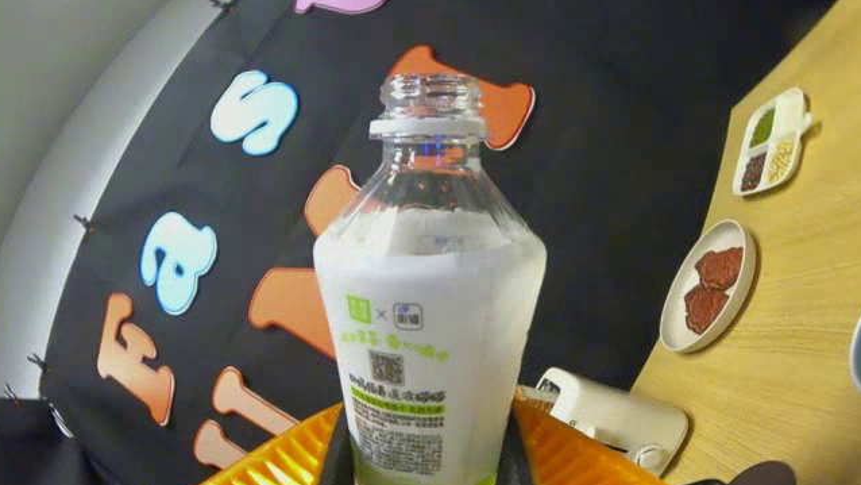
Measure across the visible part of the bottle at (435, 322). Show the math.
True size ≈ 5.0 cm
Endpoints: (332, 338), (535, 307)
Size in the image = sqrt((535 - 332)^2 + (338 - 307)^2) = 205 px
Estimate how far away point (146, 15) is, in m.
1.596
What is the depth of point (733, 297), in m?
0.407
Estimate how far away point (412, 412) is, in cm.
10.0
